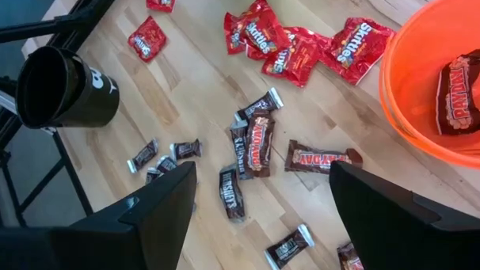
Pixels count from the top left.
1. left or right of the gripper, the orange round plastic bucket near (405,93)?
right
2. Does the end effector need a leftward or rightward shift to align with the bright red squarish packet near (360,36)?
right
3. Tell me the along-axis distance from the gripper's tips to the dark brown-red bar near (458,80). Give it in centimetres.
17.5
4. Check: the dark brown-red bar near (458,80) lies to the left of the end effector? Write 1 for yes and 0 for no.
0
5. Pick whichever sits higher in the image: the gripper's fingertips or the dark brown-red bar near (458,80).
the dark brown-red bar near (458,80)
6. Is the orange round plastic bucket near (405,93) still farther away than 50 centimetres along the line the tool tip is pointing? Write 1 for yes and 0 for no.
0
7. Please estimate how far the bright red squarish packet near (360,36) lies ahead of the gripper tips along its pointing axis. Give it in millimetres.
256
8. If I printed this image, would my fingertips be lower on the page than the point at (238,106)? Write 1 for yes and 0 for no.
1
